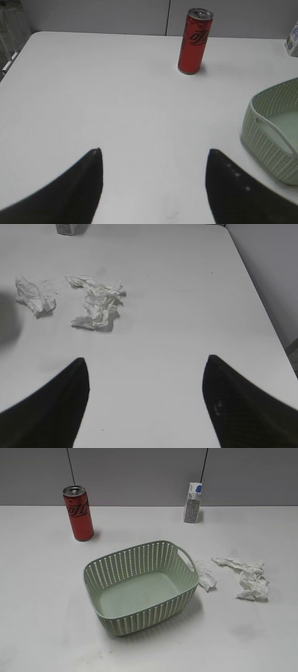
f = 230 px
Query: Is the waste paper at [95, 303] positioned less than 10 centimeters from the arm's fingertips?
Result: nope
